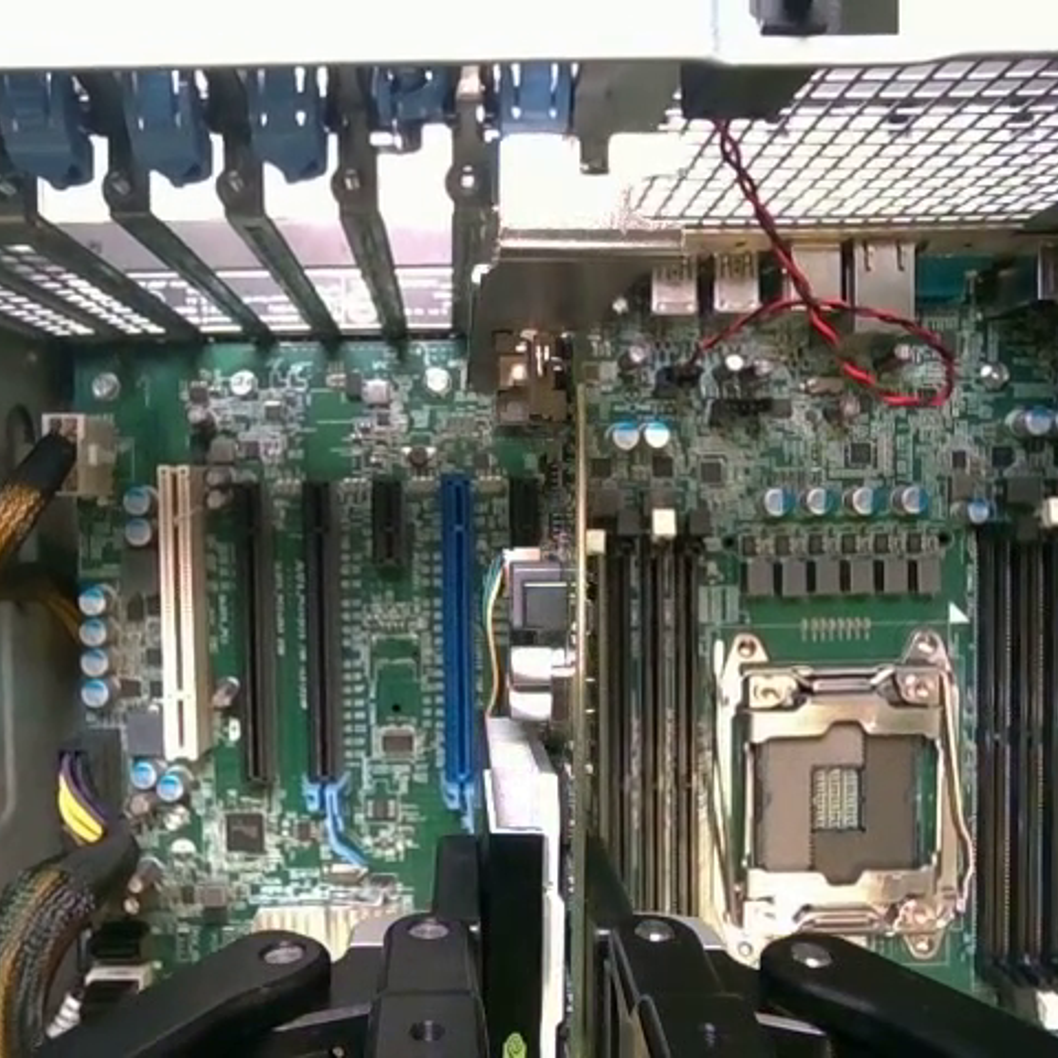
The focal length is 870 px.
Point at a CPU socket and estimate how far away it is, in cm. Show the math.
Position in the image: (840, 827)
Edges: (713, 797), (962, 794)
Size in pixels = √((962 - 713)² + (797 - 794)²) = 249 px
Actual size ≈ 7.7 cm
Distance from the camera = focal length × actual size / size in pixels = 870 × 7.7 / 249 = 26.9 cm
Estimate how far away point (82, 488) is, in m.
0.24
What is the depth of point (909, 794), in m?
0.26
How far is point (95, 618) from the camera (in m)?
0.26
